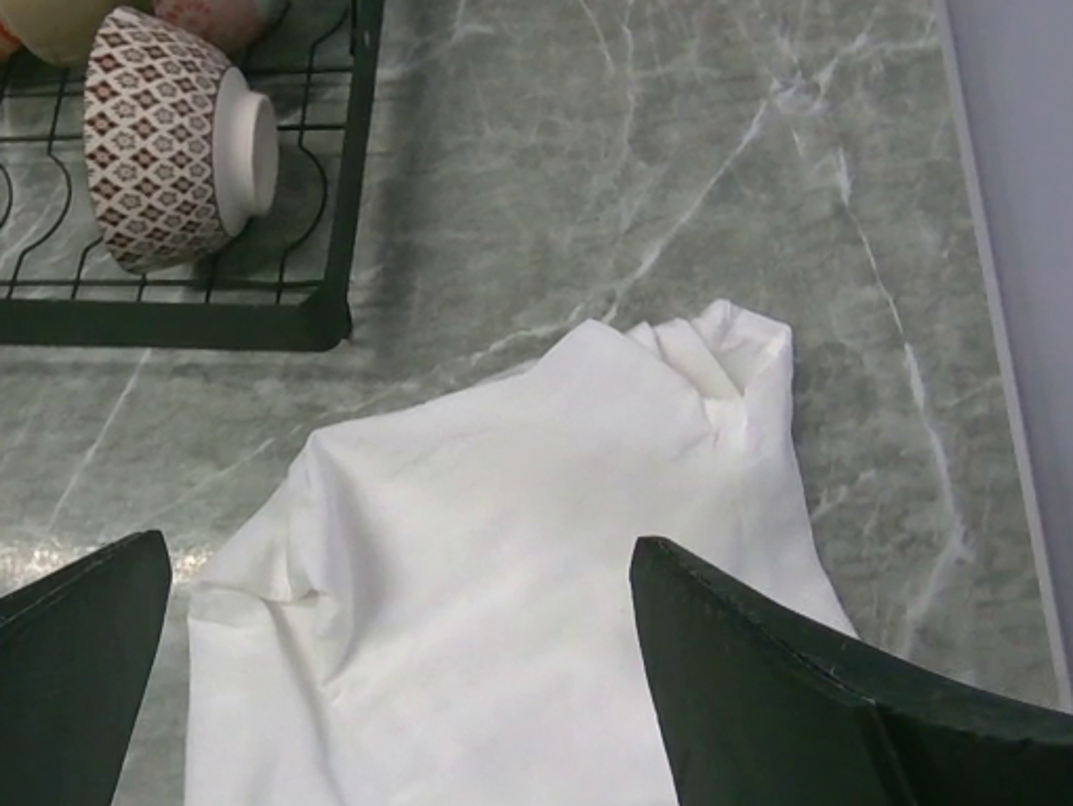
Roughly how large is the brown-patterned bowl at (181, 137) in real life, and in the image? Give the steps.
Real size ≈ 9.7 cm
Edge pixels: (180, 30), (180, 262)
Size in pixels = 262 - 30 = 232 px
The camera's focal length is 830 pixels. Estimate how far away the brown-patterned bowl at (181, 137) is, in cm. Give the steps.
Distance from the camera = focal length * real size / size in pixels = 830 * 9.7 / 232 = 34.7 cm
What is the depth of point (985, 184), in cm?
40.8
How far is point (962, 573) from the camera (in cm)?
35.6
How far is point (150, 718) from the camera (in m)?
0.375
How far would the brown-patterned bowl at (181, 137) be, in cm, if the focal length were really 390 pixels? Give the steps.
Distance from the camera = focal length * real size / size in pixels = 390 * 9.7 / 232 = 16.3 cm
